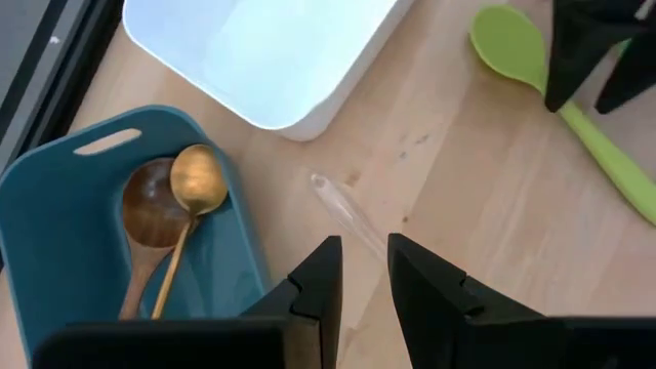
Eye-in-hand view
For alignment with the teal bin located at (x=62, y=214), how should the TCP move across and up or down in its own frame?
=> 7.9 inches to the left, 1.6 inches down.
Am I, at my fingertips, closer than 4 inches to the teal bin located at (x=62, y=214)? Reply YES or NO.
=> NO.
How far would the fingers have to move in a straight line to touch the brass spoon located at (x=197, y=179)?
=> ~6.9 inches.
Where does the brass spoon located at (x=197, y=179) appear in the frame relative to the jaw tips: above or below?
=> Above.
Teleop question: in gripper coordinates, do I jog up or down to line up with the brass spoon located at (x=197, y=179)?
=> Down.
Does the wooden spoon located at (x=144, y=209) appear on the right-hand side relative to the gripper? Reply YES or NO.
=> NO.
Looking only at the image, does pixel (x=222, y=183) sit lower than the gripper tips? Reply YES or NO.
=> NO.
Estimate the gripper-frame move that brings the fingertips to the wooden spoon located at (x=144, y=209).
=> 5.9 inches to the left, 1.8 inches down, 5.1 inches forward.
